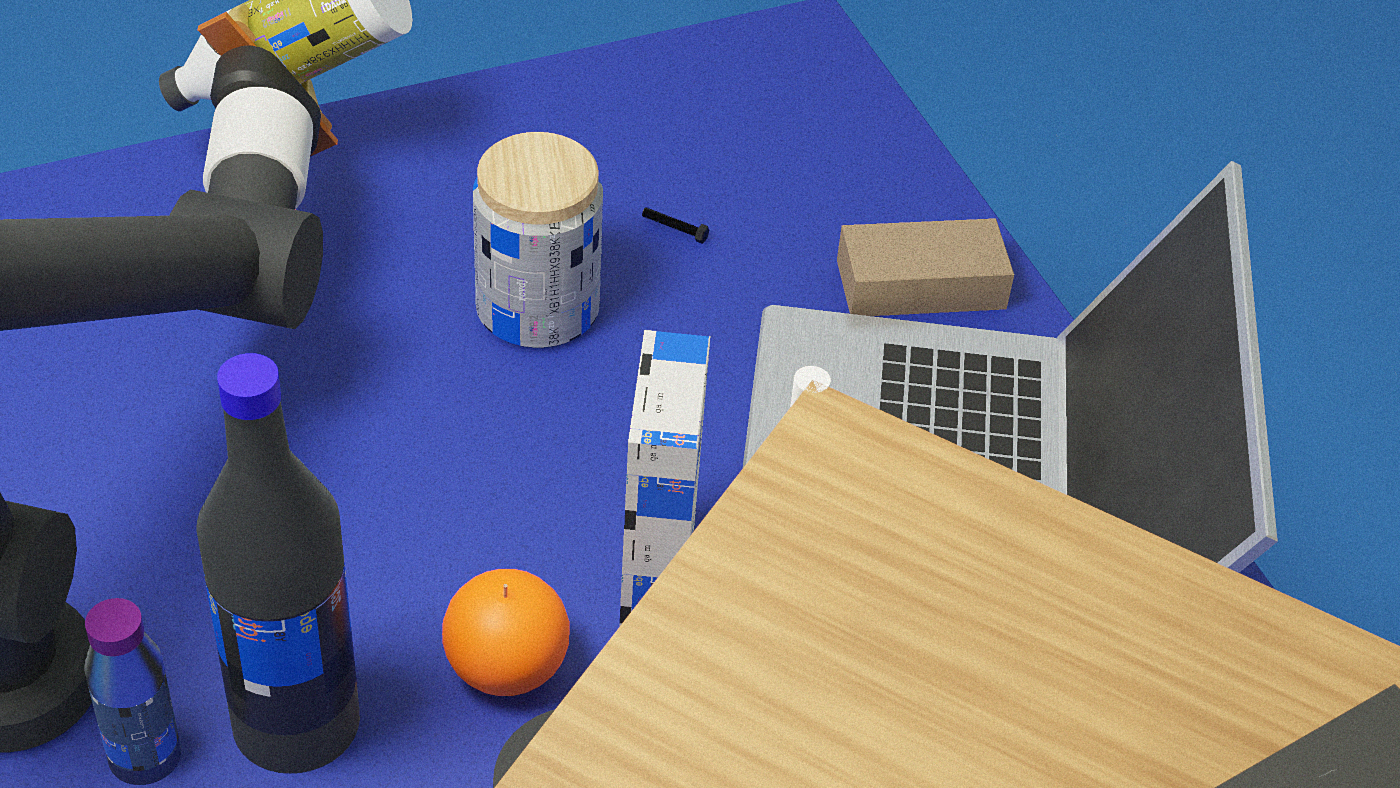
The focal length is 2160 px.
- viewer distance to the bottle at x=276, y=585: 114 cm.
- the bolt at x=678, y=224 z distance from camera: 160 cm.
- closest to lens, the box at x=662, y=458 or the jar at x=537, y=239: The box.
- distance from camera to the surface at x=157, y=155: 164 cm.
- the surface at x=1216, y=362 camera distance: 132 cm.
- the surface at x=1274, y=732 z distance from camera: 59 cm.
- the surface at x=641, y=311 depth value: 155 cm.
